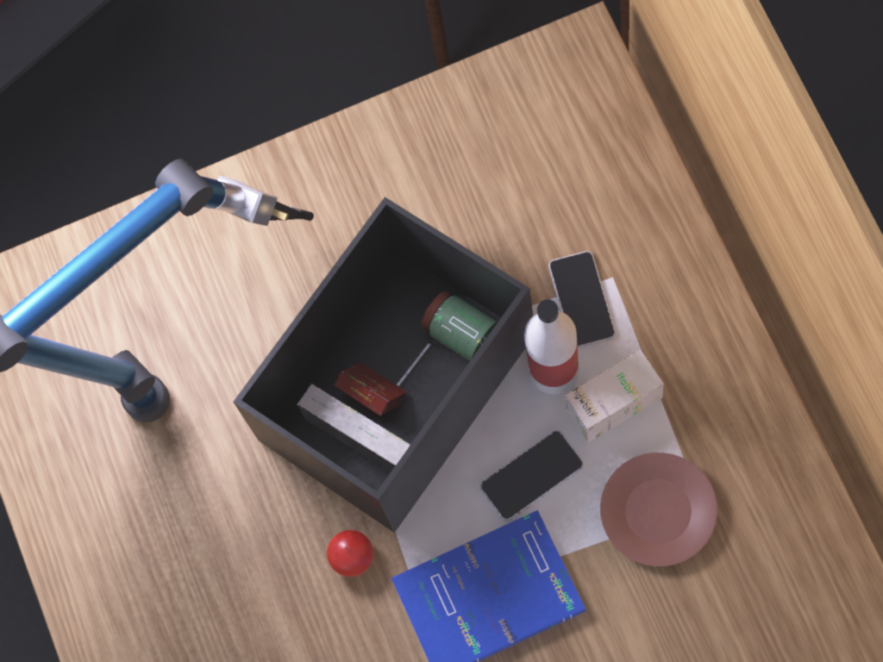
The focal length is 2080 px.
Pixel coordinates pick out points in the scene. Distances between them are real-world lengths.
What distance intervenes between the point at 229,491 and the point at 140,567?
176mm

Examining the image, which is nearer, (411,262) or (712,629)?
(712,629)

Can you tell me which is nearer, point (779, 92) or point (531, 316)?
point (779, 92)

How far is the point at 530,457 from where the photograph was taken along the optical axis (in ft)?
10.35

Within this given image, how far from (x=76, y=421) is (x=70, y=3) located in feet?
4.93

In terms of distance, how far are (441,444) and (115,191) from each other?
149.3 cm

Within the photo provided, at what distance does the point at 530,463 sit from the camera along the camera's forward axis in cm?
315.1

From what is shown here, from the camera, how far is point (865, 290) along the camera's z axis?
273.2 cm

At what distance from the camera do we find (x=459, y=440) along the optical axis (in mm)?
3175

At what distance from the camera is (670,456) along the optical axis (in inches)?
123.06

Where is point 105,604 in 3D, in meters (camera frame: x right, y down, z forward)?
(-0.509, 0.415, 3.148)

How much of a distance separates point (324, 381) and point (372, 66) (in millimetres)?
1313

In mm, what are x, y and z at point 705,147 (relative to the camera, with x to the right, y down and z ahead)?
(426, -295, 3344)

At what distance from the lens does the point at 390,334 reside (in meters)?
3.24

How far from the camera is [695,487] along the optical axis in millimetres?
3116

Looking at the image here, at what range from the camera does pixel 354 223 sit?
10.838 ft

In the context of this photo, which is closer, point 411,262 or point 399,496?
point 399,496

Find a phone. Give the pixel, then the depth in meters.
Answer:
(531, 475), 3.145 meters
